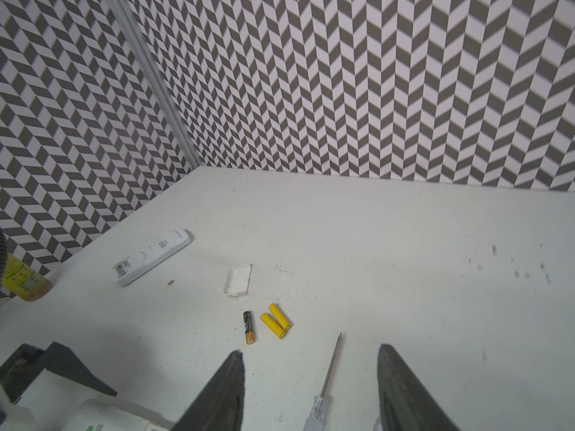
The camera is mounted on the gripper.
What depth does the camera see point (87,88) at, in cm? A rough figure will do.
approx. 64 centimetres

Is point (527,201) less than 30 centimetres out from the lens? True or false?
false

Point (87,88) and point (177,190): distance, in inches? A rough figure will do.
approx. 12 inches

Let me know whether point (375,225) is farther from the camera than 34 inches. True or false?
false

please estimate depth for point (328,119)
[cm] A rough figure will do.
approx. 54 centimetres

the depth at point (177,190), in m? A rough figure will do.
approx. 0.74 metres

